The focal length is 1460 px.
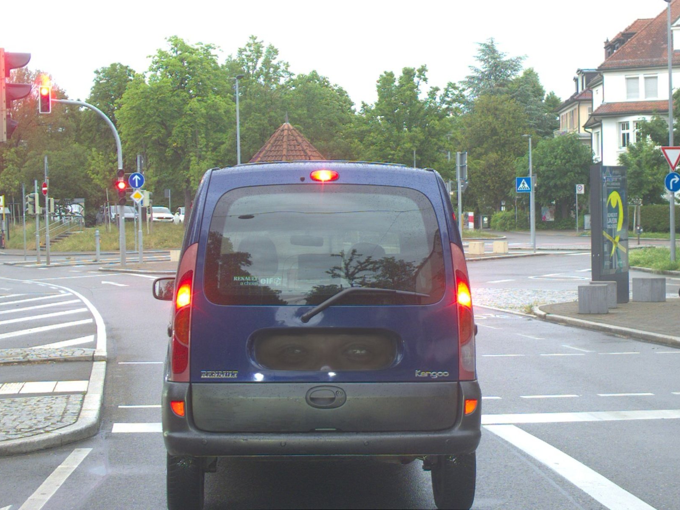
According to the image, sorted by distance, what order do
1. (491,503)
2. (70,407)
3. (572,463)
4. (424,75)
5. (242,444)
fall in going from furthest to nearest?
(424,75) > (70,407) > (572,463) > (491,503) > (242,444)

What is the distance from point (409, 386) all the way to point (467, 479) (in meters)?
0.67

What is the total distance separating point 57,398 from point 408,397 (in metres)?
6.08

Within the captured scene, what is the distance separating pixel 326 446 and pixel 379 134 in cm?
7188

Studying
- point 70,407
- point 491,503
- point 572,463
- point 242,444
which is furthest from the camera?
point 70,407

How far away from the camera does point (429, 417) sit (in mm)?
7012

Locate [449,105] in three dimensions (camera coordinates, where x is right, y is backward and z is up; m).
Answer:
(5.83, -77.71, 7.92)

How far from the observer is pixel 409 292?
7.06m

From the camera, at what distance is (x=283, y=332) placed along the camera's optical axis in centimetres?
701

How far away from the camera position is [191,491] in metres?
7.16

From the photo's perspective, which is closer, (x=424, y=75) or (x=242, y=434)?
(x=242, y=434)

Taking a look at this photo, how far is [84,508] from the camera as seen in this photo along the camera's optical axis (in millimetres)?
7910

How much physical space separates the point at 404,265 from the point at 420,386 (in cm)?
71

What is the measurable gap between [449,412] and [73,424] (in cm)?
410

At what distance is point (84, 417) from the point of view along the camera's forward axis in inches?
427

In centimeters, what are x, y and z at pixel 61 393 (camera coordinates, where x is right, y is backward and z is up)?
(-251, -1317, -125)

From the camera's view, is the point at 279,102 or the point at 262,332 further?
the point at 279,102

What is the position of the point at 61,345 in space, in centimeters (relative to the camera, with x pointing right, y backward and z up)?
(-366, -1920, -118)

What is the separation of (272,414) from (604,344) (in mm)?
12331

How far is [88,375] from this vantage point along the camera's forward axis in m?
14.5

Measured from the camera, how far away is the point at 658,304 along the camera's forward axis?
85.8 ft

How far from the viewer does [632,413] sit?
11.9 m

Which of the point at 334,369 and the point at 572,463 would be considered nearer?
the point at 334,369
